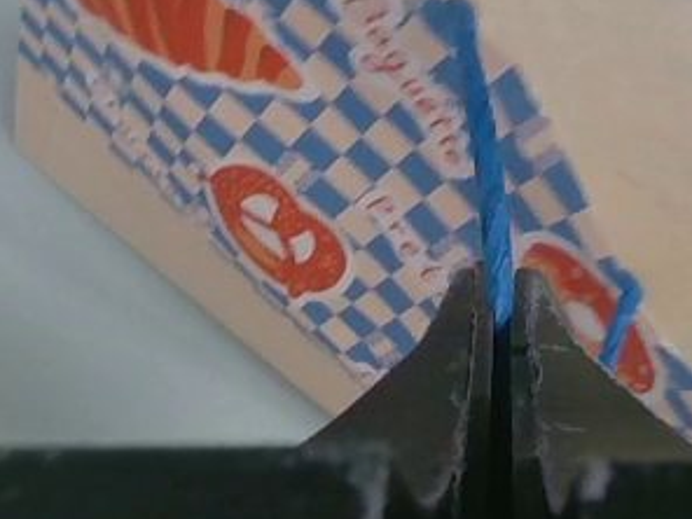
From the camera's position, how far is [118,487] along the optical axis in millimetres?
37

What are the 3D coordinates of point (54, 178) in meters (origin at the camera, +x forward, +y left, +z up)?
(0.423, 0.124, 0.036)

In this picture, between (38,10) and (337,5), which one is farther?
(38,10)

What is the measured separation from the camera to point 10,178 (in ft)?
1.393

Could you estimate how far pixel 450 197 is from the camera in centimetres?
23.2

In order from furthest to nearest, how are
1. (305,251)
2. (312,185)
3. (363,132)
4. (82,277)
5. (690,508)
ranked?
1. (82,277)
2. (305,251)
3. (312,185)
4. (363,132)
5. (690,508)

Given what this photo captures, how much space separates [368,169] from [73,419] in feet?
0.739

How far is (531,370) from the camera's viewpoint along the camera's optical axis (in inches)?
3.89

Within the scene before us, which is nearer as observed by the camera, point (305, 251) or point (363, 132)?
point (363, 132)

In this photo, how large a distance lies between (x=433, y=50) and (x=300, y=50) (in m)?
0.042

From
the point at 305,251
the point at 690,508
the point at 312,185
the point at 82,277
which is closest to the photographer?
the point at 690,508

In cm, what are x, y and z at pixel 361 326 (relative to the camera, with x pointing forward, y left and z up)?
(31.4, -0.6, -2.2)

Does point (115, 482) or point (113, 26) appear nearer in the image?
point (115, 482)

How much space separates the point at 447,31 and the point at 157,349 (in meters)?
0.269

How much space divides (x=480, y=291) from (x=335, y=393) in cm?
26.8

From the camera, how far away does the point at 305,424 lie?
1.443ft

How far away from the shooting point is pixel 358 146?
0.797 ft

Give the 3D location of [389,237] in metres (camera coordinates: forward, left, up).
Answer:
(0.263, -0.013, 0.006)

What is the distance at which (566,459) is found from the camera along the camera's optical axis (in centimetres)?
7.5

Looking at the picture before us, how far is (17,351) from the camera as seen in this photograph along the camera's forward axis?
1.363ft

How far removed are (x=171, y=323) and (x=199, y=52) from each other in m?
0.195

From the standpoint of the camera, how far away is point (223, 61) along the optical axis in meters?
0.255

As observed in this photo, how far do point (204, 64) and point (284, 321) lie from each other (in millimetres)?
129
